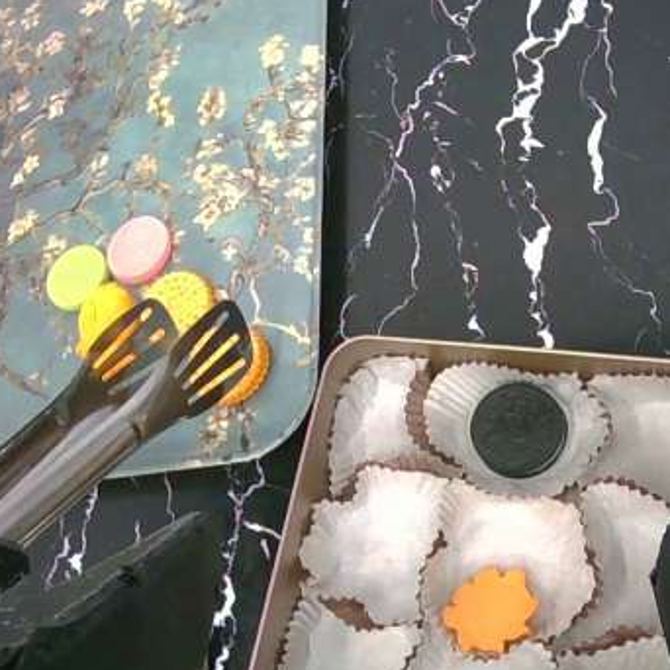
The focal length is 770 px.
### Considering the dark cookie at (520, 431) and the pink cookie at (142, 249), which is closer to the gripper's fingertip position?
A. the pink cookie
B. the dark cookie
B.

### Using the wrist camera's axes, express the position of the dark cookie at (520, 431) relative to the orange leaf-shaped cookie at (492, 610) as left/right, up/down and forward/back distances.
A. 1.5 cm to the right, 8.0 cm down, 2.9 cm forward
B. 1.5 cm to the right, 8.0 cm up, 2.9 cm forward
B.

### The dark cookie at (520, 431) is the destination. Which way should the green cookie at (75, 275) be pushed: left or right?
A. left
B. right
B.

